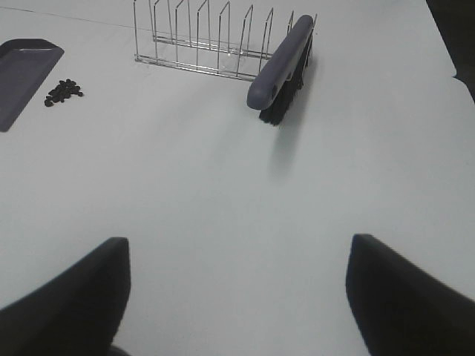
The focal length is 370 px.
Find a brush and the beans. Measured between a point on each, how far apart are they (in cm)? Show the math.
Brush: at (282, 71), depth ≈ 44.1 cm
Beans: at (63, 93), depth ≈ 58.0 cm
Gap across the image ≈ 32.3 cm
Depth gap = 58.0 − 44.1 = 13.9 cm
Straight-line distance = √(gap across the image² + depth gap²) = √(32.3² + 13.9²) = 35.2 cm
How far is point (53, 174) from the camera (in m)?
0.466
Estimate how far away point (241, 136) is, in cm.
54.6
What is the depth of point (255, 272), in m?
0.395
